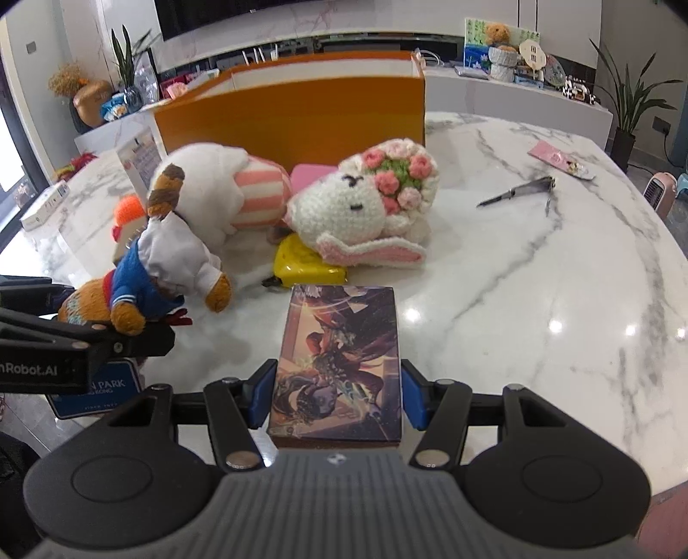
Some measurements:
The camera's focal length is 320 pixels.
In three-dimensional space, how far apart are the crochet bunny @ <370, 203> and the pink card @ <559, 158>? 355mm
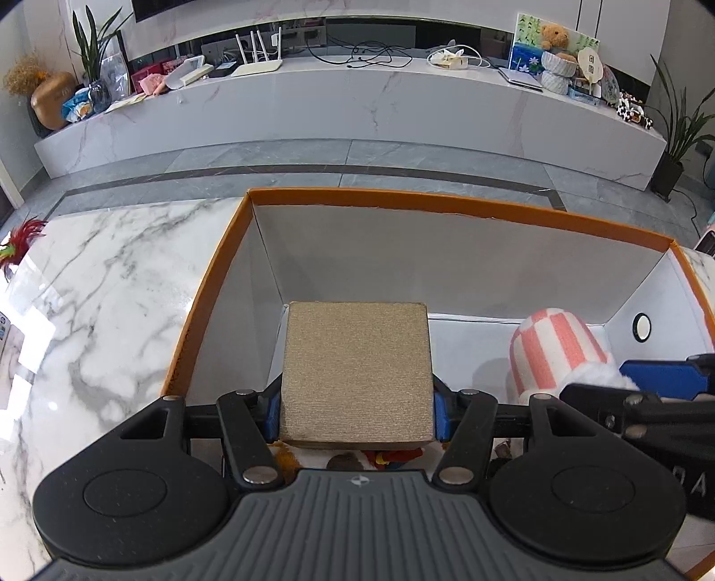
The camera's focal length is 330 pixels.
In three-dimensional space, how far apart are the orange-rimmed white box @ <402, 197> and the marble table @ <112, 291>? 310mm
